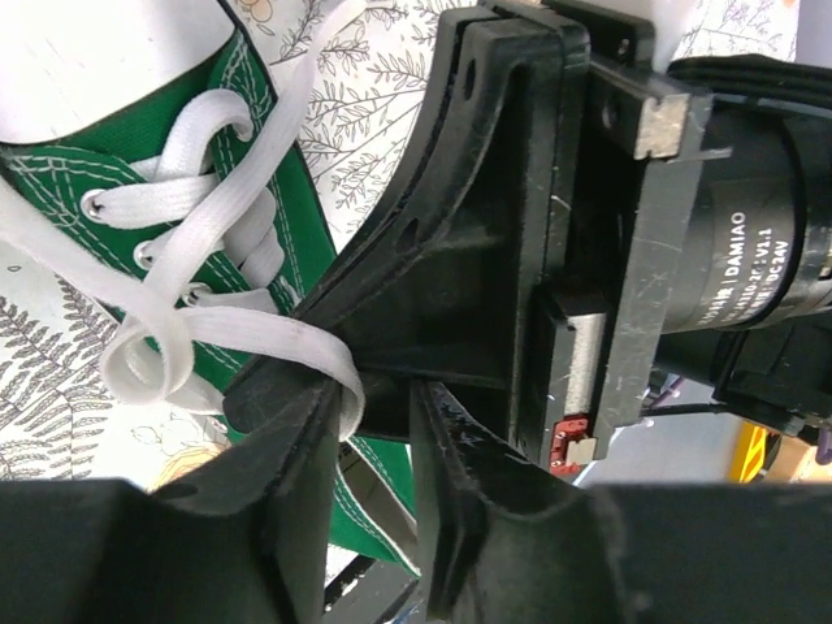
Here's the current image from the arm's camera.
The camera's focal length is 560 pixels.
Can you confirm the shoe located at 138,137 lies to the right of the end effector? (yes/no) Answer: no
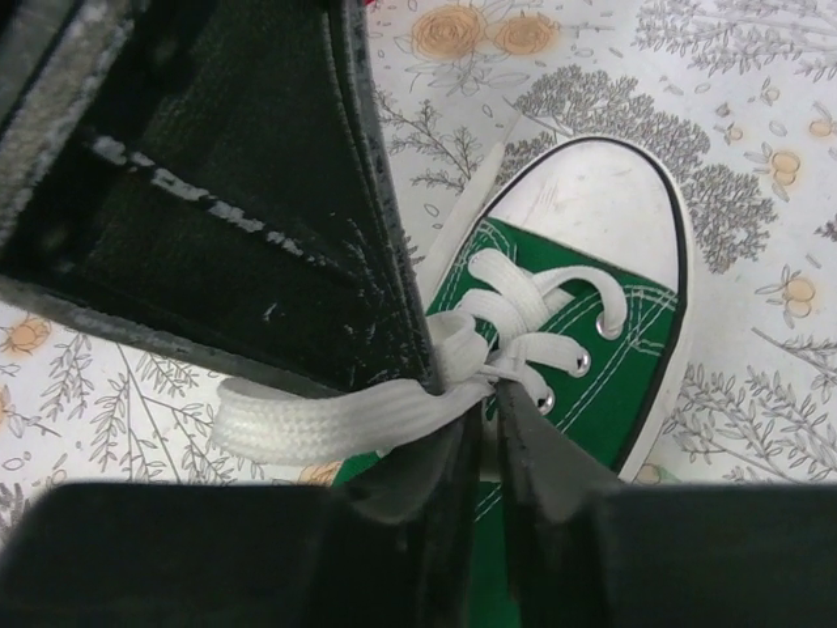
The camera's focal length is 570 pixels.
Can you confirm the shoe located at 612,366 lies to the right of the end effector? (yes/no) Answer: yes
